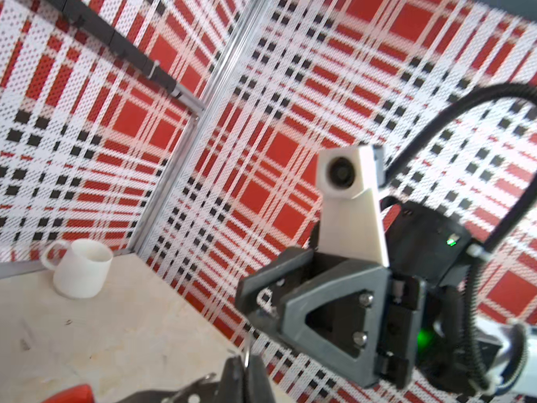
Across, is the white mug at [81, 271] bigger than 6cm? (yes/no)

yes

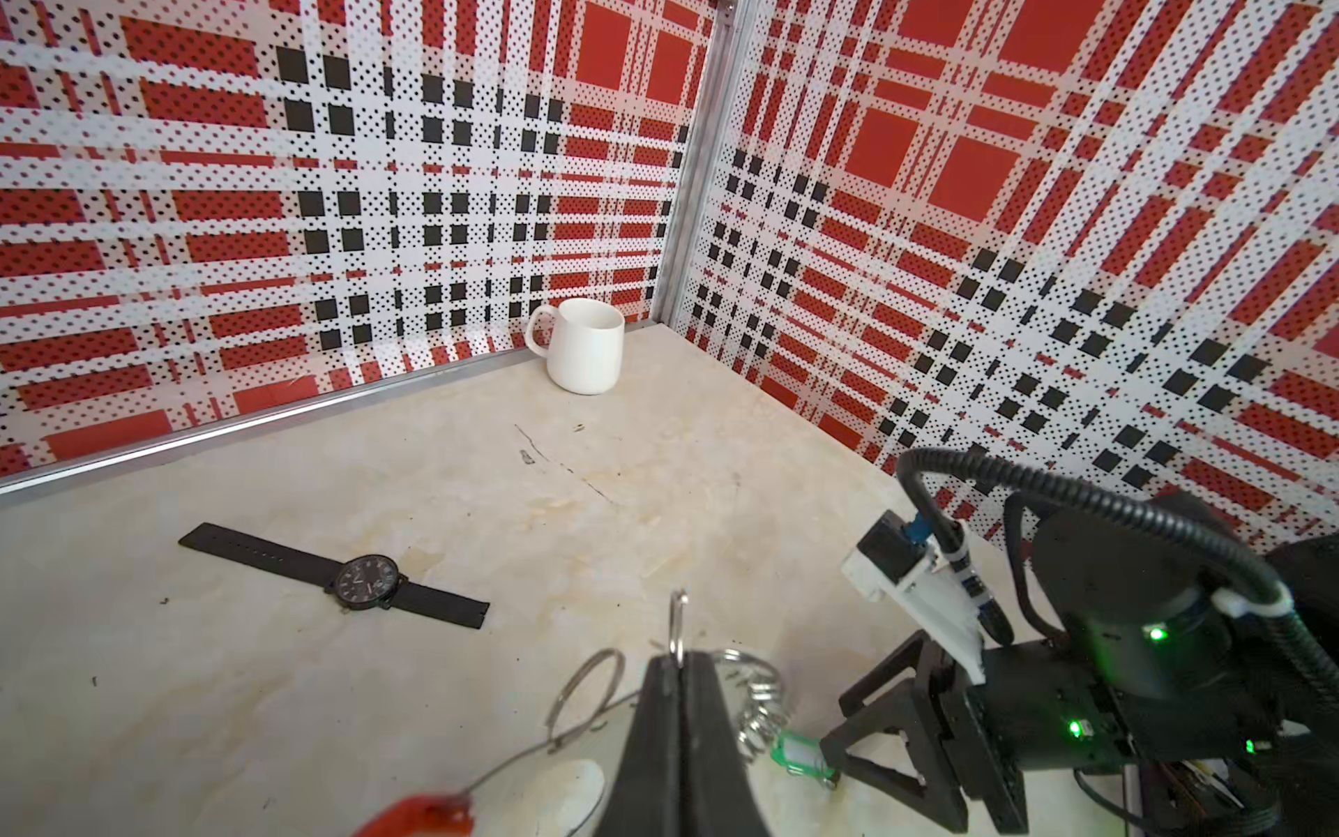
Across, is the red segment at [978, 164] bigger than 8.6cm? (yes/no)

no

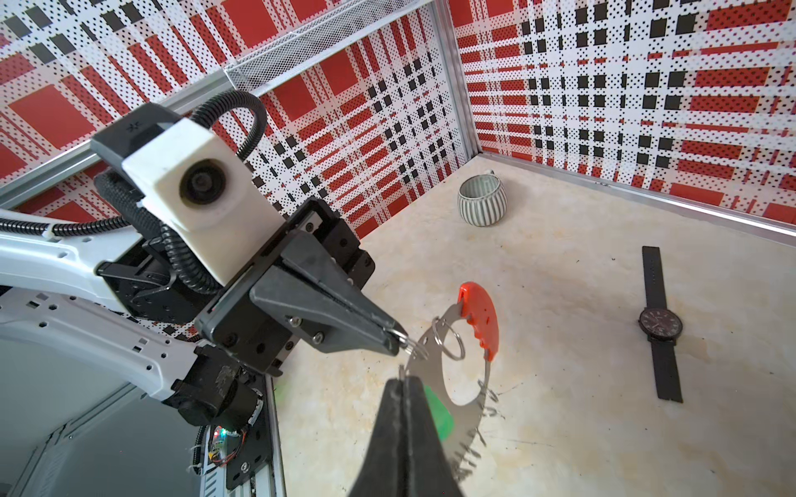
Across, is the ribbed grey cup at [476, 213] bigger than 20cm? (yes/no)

no

